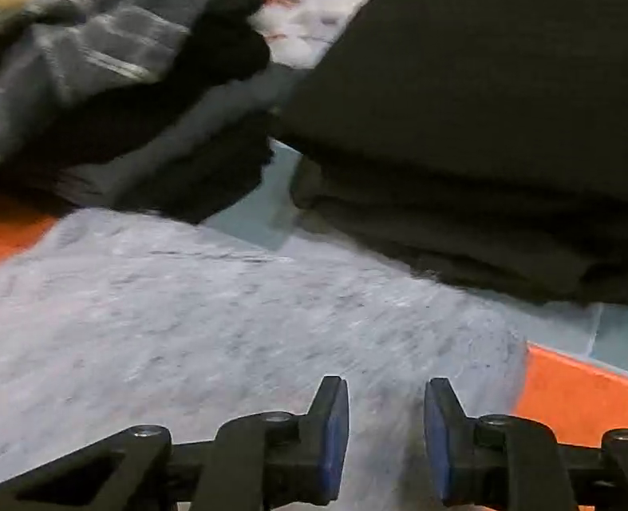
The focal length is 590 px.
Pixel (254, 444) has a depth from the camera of 87 millimeters.
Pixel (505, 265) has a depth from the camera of 300 millimeters.
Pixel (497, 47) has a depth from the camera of 288 millimeters.
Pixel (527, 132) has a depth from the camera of 254 millimeters.
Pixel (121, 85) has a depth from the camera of 315 millimeters.
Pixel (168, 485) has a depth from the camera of 84 millimeters.
